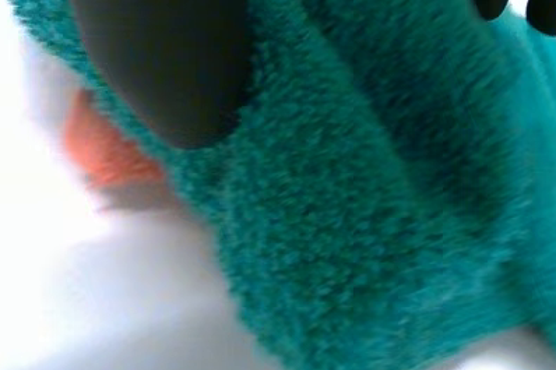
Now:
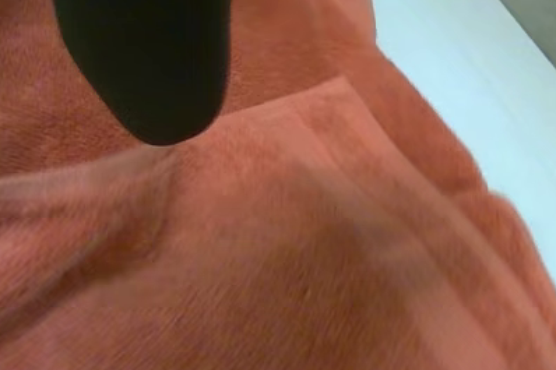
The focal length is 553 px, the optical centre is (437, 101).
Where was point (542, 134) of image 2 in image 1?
out of view
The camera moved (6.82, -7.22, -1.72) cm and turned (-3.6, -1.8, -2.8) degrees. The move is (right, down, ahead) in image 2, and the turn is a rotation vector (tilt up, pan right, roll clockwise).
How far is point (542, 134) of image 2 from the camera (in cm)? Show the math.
Match in image 1: out of view, so can't triangulate
Depth ≈ 52.4 cm
